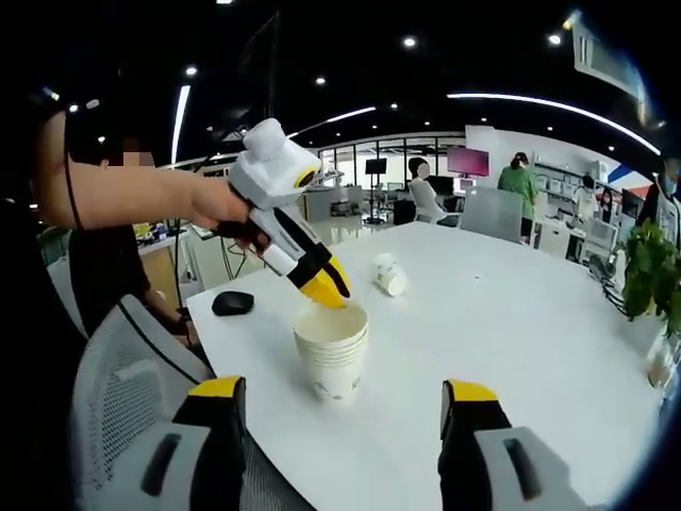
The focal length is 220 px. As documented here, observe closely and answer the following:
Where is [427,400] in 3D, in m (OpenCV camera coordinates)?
(0.103, 0.154, 0.227)

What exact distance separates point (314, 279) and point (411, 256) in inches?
21.38

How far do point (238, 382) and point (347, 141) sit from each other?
606.7cm

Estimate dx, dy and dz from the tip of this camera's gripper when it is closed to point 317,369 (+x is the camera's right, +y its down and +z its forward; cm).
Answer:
(-3.5, 3.8, 7.4)

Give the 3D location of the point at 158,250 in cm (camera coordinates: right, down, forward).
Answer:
(-137.8, -17.1, 125.7)

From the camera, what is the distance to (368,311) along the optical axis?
0.420m

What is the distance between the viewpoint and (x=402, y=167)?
4.931 meters

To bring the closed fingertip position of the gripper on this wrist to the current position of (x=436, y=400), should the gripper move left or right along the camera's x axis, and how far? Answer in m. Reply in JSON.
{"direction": "right", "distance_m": 0.104}

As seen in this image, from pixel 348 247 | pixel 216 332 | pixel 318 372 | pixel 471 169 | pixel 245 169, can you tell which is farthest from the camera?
pixel 471 169

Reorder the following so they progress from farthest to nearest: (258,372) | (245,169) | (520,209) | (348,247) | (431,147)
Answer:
(431,147) → (520,209) → (348,247) → (258,372) → (245,169)

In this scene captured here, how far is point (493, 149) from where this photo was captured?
11.192 ft

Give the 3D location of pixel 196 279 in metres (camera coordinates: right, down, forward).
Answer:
(-1.228, 0.050, 1.607)

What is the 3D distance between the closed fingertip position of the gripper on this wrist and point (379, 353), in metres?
0.203

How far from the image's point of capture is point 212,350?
1.054 ft

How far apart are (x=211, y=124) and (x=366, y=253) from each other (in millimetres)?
4687

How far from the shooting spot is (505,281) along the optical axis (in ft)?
1.635

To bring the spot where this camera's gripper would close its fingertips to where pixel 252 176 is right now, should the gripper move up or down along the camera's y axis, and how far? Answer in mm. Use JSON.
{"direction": "up", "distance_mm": 145}

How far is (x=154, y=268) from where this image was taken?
4.082 feet

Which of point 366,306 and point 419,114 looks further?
point 419,114

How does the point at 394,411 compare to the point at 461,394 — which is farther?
the point at 394,411

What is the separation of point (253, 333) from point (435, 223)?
86.75 inches

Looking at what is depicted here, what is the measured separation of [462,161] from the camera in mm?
2376

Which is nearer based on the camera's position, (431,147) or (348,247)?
(348,247)

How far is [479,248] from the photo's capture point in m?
0.770

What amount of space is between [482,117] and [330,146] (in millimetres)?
3821

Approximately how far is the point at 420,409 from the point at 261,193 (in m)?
0.288

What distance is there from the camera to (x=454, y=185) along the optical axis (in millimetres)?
2626
